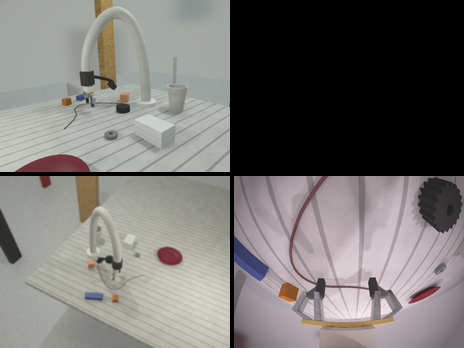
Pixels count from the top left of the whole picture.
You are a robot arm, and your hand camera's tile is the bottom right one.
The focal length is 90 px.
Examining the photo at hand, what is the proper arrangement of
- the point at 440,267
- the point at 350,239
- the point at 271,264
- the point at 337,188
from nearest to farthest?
the point at 337,188 < the point at 350,239 < the point at 271,264 < the point at 440,267

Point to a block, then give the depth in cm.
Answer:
(247, 259), 8.7 cm

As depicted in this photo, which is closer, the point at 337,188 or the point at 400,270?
the point at 337,188

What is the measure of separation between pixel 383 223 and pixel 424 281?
25.3 cm

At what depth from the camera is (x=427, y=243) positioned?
4.05 inches

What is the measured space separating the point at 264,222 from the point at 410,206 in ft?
0.52

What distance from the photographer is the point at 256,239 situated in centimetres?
8.1

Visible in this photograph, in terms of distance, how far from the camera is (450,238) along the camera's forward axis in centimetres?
9.2

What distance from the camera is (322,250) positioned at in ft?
0.35

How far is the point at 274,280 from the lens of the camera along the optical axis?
16.4cm

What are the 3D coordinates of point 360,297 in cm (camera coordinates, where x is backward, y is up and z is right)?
(-24.3, -9.9, 3.2)

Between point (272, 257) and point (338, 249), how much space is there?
0.10 meters

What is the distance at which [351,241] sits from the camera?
10.0cm

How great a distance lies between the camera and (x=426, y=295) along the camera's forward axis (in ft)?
1.09

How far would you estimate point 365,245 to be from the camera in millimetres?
105

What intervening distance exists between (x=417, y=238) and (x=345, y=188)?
0.11m

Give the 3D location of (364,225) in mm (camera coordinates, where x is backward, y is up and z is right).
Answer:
(-85, 36, 15)

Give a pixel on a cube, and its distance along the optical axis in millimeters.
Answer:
[288, 292], 160 millimeters

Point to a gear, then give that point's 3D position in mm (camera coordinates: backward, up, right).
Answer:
[436, 209], at (-44, 44, 74)

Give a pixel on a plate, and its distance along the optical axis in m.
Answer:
(424, 294), 0.334 m
